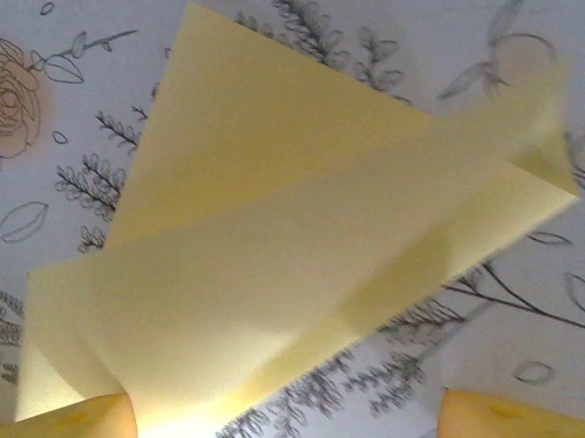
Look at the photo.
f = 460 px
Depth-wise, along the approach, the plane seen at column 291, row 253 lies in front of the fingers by 0.4 in.
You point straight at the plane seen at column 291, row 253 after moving 0.0 in right and 1.2 in up.
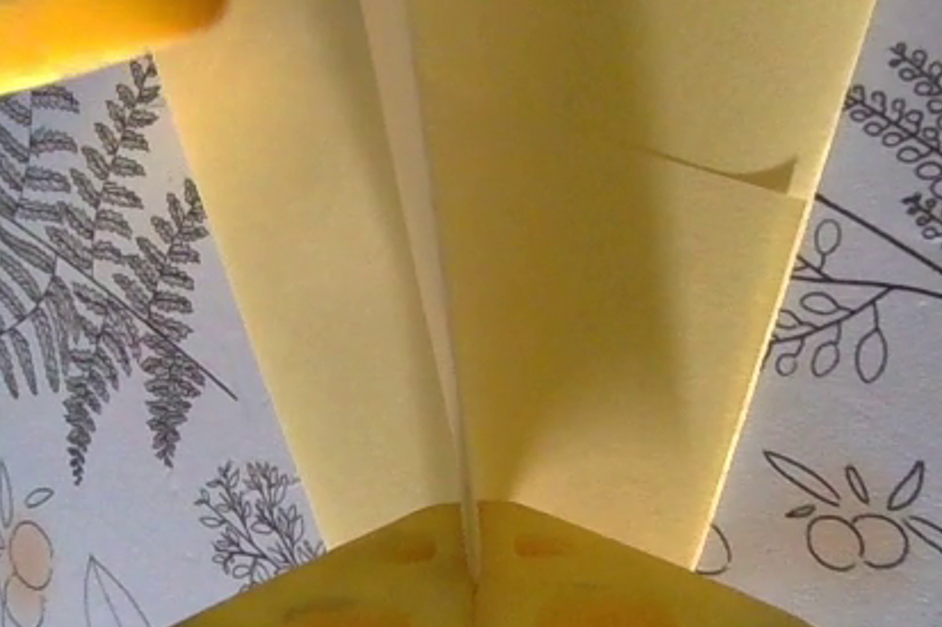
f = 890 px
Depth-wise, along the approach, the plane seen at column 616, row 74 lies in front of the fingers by 0.9 in.
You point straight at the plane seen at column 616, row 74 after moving 0.6 in right and 1.8 in up.
